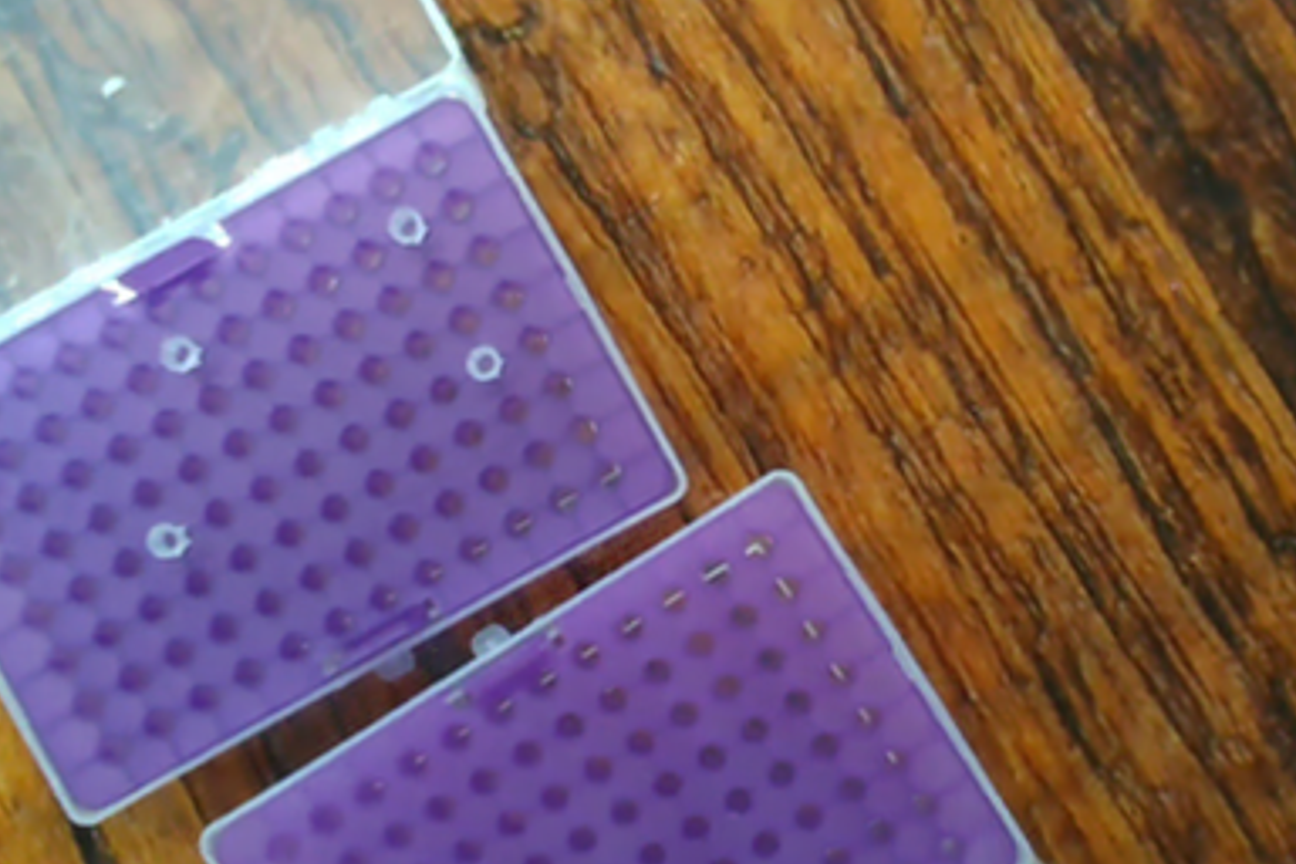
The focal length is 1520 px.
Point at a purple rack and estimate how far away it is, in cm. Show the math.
Pixel: (315, 437)
Opposite edges: (161, 254), (381, 657)
Size in the image = √((381 - 161)² + (657 - 254)²) = 459 px
Physical size ≈ 7.9 cm
Distance = focal length · physical size / size in the image = 1520 · 7.9 / 459 = 26.2 cm
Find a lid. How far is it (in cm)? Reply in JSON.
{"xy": [15, 99], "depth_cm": 30.6}
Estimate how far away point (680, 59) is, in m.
0.308
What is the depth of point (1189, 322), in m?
0.307
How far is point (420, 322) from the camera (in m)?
0.264
